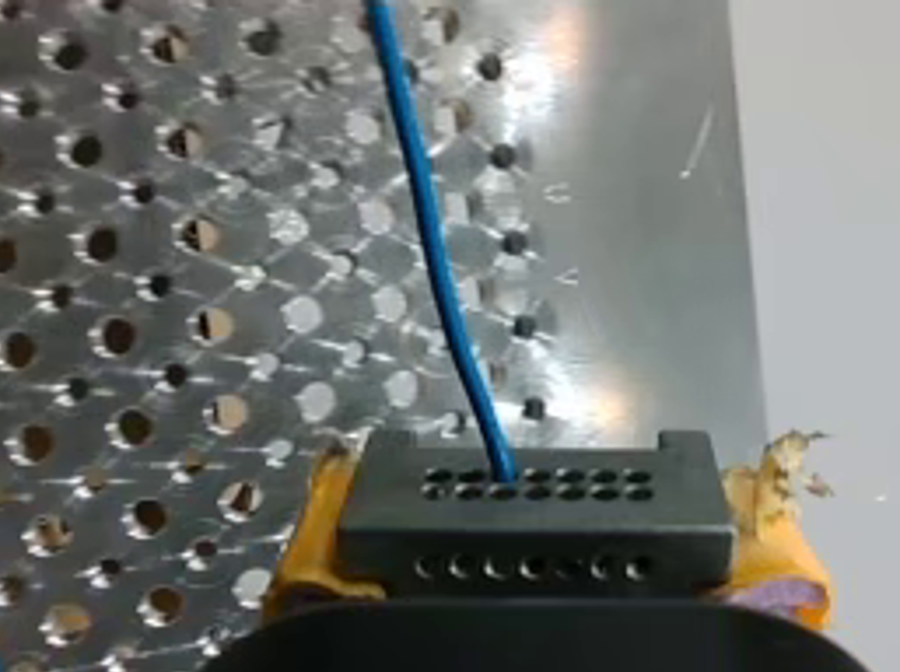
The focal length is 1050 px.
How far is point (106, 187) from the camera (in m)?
0.22
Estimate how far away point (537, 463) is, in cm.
12.7
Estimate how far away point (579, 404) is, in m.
0.25
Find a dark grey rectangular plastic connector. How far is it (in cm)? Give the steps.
Location: (611, 519)
Edge pixels: (344, 514), (726, 514)
Apparent span = 726 − 344 = 382 px
Actual span ≈ 4.3 cm
Depth = focal length × actual span ÷ apparent span = 1050 × 4.3 ÷ 382 = 11.8 cm
